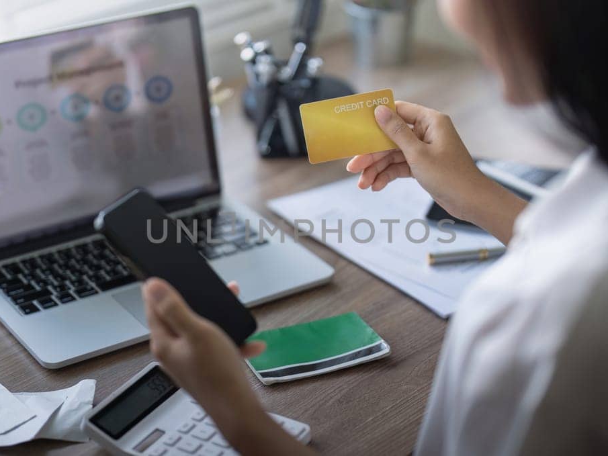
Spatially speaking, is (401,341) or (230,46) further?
(230,46)

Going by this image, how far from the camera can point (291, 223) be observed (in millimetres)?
1184

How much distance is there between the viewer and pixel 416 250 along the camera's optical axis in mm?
1123

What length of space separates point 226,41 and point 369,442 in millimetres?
1020

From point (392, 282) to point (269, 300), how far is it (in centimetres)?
15

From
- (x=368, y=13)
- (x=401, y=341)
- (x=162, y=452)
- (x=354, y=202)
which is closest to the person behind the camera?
(x=162, y=452)

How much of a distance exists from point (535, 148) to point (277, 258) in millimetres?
564

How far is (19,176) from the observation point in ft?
3.51

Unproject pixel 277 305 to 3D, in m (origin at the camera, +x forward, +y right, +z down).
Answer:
(1.01, -0.03, 0.09)

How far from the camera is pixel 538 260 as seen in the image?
639 millimetres

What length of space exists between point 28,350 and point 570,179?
0.58 meters

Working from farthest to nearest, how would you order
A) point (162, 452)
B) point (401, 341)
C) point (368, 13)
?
point (368, 13), point (401, 341), point (162, 452)

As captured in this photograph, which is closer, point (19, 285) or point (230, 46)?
point (19, 285)

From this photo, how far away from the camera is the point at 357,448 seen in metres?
0.80

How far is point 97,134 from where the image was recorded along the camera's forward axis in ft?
3.64

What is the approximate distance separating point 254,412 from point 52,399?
24cm

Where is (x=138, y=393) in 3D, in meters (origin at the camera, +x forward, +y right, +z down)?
(0.83, -0.16, 0.16)

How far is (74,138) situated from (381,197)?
43 cm

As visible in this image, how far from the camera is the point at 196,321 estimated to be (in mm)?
708

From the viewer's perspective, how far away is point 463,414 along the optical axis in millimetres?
667

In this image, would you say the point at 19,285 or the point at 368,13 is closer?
the point at 19,285

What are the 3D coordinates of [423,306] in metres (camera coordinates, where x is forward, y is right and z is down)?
(1.01, 0.14, 0.09)

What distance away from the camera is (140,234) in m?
0.84
